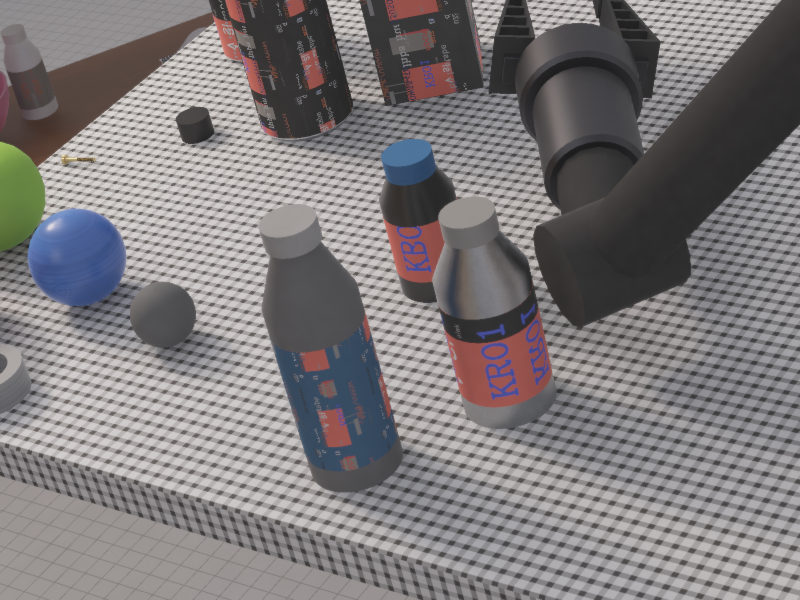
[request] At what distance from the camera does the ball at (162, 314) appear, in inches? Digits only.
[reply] 50.1
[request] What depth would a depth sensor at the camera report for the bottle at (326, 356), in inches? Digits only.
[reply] 43.1
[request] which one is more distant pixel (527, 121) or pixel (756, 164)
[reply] pixel (527, 121)
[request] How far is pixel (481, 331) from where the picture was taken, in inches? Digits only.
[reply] 44.3
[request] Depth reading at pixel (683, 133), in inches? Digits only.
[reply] 41.0
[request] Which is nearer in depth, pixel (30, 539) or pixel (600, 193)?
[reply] pixel (600, 193)
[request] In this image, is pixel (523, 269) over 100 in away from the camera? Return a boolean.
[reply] false
